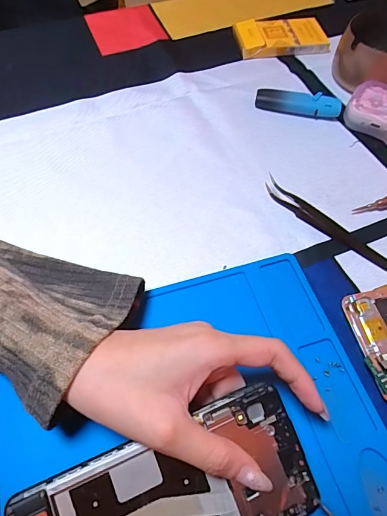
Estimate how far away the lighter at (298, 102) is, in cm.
37.9
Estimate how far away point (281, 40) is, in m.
0.428
